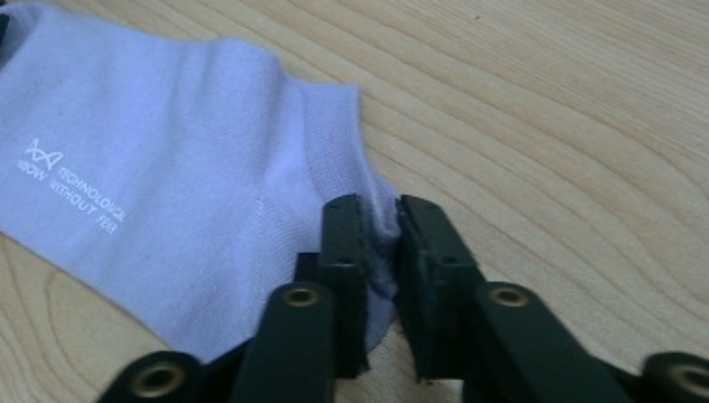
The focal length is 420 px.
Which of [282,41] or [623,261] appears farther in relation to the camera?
[282,41]

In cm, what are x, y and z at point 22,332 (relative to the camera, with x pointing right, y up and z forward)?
(-8.9, -3.5, 10.8)

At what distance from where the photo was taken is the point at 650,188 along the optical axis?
12.1 cm

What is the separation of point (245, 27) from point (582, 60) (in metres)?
0.120

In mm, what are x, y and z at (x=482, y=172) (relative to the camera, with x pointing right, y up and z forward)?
(38, 9, 125)

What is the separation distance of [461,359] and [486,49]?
0.112 meters

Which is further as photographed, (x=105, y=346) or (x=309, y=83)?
(x=309, y=83)

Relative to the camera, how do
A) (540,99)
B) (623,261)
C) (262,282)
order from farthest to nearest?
(540,99) > (623,261) > (262,282)

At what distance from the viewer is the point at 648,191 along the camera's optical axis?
120 millimetres

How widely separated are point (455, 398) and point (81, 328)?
3.83 inches

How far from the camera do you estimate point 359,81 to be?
0.466ft

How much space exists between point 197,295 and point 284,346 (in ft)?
0.131

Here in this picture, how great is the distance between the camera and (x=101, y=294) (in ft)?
0.367

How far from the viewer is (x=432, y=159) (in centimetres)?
12.8

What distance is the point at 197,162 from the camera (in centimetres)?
11.3

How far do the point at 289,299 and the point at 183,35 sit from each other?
5.06 inches

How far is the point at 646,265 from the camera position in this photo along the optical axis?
0.111 m

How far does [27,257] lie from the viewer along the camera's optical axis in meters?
0.118

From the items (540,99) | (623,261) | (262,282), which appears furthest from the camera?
(540,99)

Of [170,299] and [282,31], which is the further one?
[282,31]

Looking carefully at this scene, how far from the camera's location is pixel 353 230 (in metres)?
0.083

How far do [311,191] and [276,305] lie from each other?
0.129 ft

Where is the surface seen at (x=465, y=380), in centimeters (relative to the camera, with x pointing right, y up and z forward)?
(1.9, -3.1, 7.3)
